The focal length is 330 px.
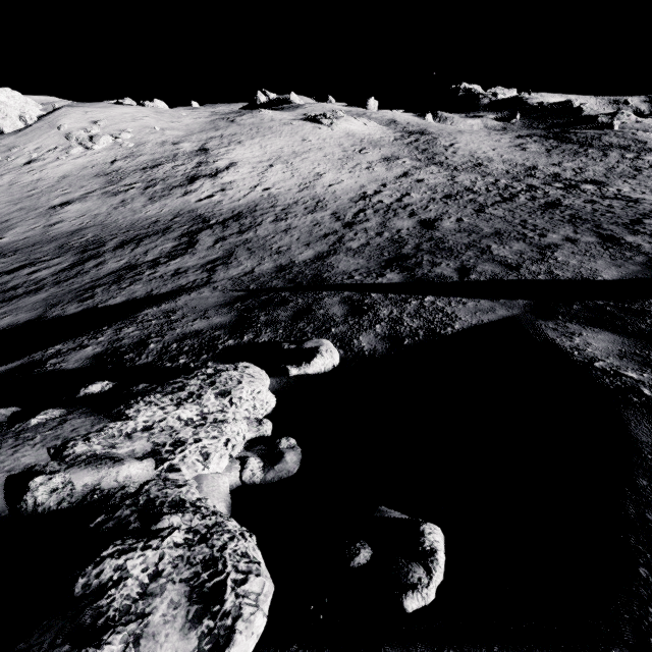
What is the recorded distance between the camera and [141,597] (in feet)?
3.93

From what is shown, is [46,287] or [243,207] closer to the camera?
[46,287]

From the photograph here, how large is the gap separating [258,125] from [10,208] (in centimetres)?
2381

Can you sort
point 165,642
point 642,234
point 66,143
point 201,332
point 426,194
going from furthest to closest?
point 66,143
point 426,194
point 642,234
point 201,332
point 165,642

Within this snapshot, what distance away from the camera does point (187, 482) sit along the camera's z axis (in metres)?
2.00

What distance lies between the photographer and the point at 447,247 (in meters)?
9.64

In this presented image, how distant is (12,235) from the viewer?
48.5 feet

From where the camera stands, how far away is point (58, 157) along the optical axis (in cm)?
2373

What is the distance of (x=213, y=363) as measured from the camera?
446cm

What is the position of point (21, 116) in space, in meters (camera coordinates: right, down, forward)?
(-26.12, -17.98, 28.00)

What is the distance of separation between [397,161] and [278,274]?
73.1ft

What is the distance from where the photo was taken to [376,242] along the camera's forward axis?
11.2 metres

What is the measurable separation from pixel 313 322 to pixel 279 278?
3.33 m

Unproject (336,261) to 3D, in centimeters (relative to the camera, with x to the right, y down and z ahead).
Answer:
(31, -189, 953)

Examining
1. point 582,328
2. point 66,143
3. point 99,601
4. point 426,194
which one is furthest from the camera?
point 66,143

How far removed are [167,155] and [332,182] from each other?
14144 mm

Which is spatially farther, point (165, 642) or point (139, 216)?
point (139, 216)

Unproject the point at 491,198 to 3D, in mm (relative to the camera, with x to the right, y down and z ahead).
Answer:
(8141, -6287, 16031)

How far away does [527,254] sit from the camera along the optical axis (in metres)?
8.32

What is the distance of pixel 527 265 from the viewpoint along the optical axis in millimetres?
7562

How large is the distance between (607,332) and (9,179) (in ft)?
102

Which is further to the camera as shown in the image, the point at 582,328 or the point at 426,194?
the point at 426,194

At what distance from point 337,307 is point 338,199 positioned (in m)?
12.9
